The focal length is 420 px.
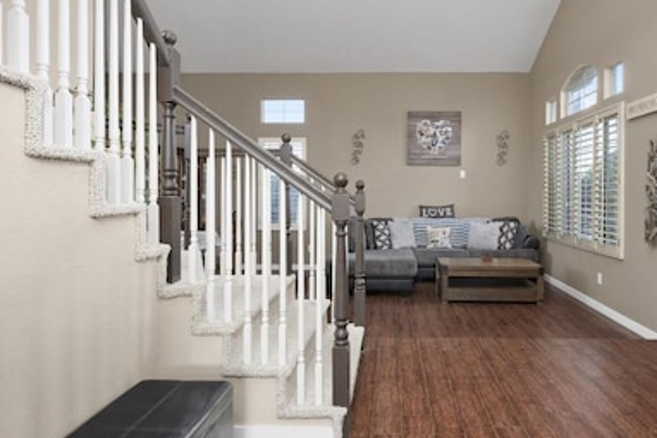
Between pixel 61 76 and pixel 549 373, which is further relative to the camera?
pixel 549 373

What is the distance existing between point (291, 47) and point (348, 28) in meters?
0.97

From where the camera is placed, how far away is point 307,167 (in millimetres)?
3640

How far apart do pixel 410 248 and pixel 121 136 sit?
4642 mm

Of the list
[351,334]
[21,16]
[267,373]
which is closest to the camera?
[21,16]

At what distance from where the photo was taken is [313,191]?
6.49ft

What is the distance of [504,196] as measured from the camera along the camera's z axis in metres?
6.60

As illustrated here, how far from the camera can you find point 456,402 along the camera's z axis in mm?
2369

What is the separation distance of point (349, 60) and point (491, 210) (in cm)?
334

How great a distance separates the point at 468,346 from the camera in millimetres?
3231

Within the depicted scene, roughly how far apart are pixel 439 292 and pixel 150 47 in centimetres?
413

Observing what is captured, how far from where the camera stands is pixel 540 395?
2.37 meters

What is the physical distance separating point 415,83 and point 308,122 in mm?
1886

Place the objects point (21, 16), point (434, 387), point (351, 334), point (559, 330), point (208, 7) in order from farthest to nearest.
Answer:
point (208, 7)
point (559, 330)
point (351, 334)
point (434, 387)
point (21, 16)

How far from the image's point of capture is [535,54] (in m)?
5.99

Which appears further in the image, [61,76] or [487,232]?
[487,232]

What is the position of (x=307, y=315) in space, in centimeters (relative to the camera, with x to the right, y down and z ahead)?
(-11, 61, 279)

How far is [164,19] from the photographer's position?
6.21m

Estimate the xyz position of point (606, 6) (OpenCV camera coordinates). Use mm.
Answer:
(2897, -2220, 3891)

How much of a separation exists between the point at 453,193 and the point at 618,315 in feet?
11.0

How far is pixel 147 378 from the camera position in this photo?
1.96 m

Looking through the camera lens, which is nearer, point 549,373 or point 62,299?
point 62,299

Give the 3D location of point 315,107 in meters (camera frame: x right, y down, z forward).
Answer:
(-0.15, -1.86, 7.00)
